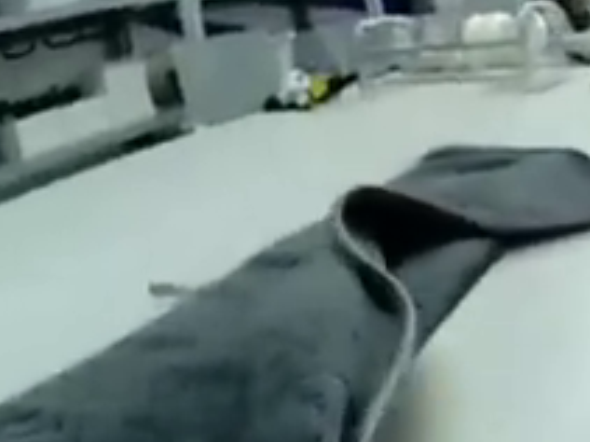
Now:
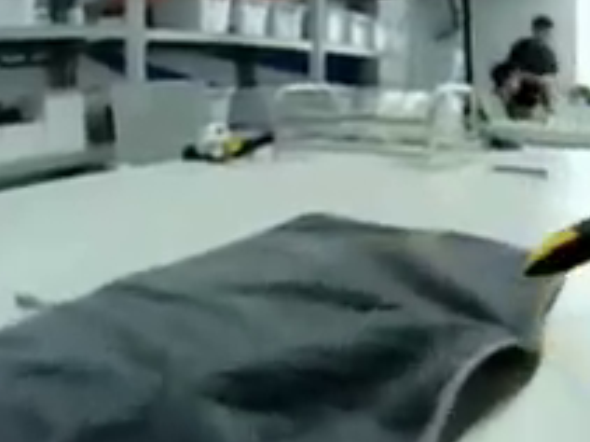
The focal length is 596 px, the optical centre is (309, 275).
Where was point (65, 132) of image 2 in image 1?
[130, 102]
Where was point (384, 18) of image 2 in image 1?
out of view
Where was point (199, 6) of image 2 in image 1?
out of view
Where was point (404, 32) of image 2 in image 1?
out of view
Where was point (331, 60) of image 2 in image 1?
out of view
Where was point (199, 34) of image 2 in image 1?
out of view
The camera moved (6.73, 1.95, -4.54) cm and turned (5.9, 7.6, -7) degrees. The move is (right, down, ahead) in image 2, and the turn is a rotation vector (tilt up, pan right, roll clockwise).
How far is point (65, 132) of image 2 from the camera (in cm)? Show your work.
In image 1: (130, 102)
Lens distortion: too large to triangulate
Depth ≈ 256.6 cm
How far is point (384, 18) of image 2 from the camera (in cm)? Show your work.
In image 1: out of view, so can't triangulate
Depth ≈ 489.1 cm
